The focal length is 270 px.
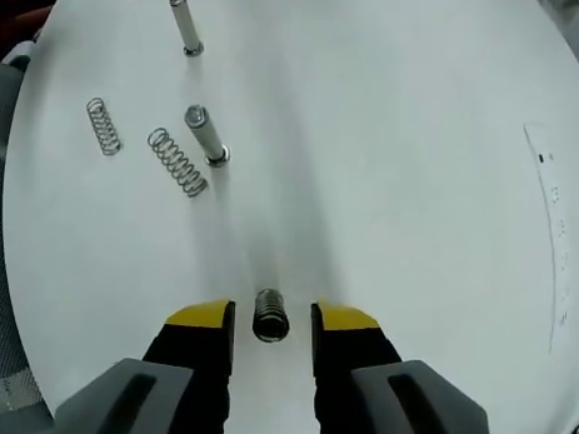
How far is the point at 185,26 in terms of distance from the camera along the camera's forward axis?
0.14 meters

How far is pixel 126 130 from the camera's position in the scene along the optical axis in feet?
0.54

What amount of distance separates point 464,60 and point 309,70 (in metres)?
0.19

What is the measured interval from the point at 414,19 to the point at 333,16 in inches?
3.96

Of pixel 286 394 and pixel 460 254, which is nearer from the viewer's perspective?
pixel 286 394

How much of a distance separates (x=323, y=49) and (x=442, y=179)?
0.14m

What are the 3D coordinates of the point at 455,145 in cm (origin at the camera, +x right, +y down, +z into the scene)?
(14.3, -5.6, 18.7)

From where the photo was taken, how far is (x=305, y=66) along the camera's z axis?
18.2cm

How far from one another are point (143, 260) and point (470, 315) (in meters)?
0.26

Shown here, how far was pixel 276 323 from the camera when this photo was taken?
4.13 inches

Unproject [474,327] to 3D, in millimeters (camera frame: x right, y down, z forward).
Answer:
(159, 98, 171)

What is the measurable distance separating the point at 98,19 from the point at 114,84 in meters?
0.12

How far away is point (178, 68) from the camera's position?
17.3cm

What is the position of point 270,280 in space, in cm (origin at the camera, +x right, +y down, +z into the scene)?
(-1.1, 4.0, 16.3)

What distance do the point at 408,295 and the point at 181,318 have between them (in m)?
0.15

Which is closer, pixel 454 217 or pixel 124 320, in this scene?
pixel 124 320

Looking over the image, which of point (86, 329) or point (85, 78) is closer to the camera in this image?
point (86, 329)

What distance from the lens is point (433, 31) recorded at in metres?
0.20

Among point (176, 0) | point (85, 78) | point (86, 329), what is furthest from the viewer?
point (85, 78)

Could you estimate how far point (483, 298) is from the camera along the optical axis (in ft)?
0.57

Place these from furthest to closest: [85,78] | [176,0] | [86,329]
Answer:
1. [85,78]
2. [86,329]
3. [176,0]

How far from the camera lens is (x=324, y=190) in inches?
6.77

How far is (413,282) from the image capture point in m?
0.17
